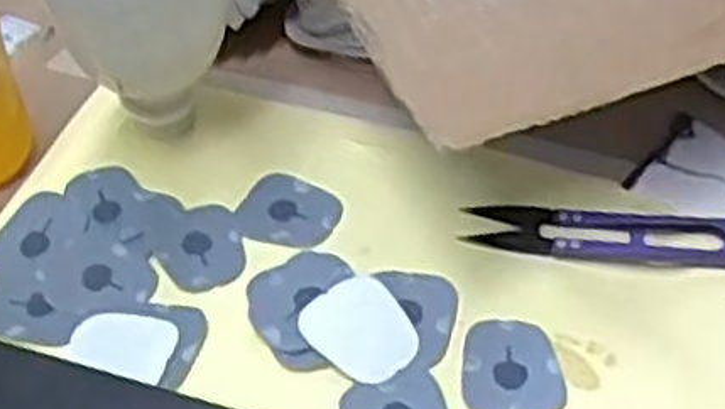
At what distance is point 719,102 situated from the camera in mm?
472

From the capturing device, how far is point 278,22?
1.639ft

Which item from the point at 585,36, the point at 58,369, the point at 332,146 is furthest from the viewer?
the point at 332,146

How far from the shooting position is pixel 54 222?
1.440 feet

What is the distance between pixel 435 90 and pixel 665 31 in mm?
85

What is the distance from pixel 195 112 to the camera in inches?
18.96

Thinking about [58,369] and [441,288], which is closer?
[58,369]

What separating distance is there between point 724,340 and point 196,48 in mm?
225

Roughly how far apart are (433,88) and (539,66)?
3.8 cm

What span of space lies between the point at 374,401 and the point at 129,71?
158 mm

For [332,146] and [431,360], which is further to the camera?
[332,146]

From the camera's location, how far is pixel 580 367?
394 millimetres

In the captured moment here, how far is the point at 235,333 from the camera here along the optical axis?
1.330 ft

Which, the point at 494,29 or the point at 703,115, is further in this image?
the point at 703,115

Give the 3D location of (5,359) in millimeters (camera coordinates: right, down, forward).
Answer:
(-118, 51, 376)

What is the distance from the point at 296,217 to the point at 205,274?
0.142 feet

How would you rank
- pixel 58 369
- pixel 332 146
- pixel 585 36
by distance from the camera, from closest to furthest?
pixel 58 369
pixel 585 36
pixel 332 146

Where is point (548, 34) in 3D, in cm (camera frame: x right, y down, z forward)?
(6.5, -6.0, 41.2)

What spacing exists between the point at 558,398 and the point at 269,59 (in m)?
0.198

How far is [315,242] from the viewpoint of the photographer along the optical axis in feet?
1.416

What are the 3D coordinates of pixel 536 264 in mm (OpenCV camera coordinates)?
(63, 22, 424)

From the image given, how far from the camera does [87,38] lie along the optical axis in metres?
0.427

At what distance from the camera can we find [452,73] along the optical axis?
0.401 metres
